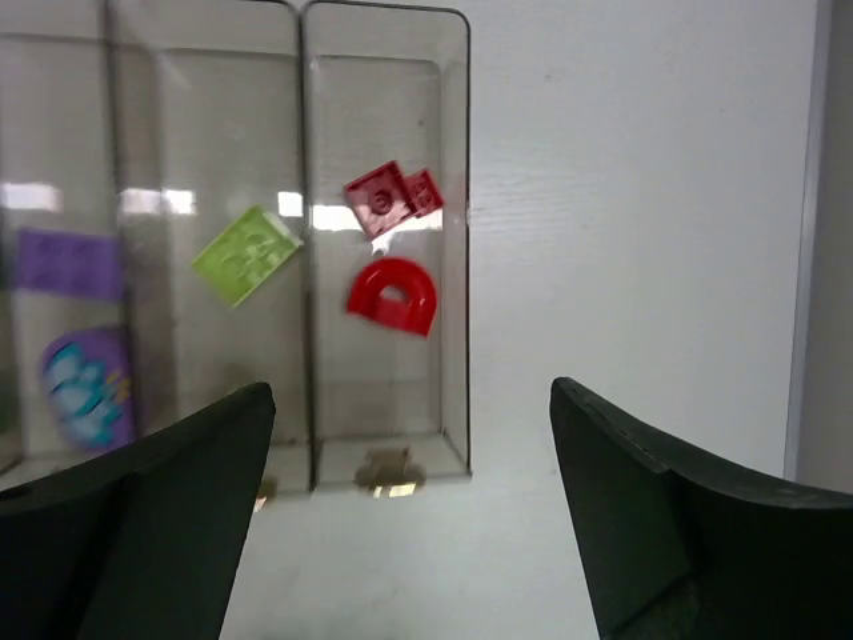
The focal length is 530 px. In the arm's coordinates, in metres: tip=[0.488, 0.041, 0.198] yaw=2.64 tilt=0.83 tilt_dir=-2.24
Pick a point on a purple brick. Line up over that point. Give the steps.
Purple brick: pixel (63, 263)
Going straight down, the gripper lands at: (370, 341)
Gap right in the image ~ -0.153 m
Gap up in the image ~ 0.045 m
Image right, in the arm's axes = (cos(yaw), sin(yaw)) = (cos(2.64), sin(2.64)) = (-0.877, 0.481)
Image up, in the arm's axes = (-sin(yaw), cos(yaw)) = (-0.481, -0.877)
Move = gap right * image right + gap up * image up = -0.153 * (-0.877, 0.481) + 0.045 * (-0.481, -0.877) = (0.113, -0.113) m
New position = tip + move = (0.488, 0.041) + (0.113, -0.113) = (0.601, -0.072) m
Length of the move = sqrt(0.113**2 + (-0.113)**2) = 0.160 m
Lined up before the move (within 0.02 m)? 0.160 >= 0.02, so no
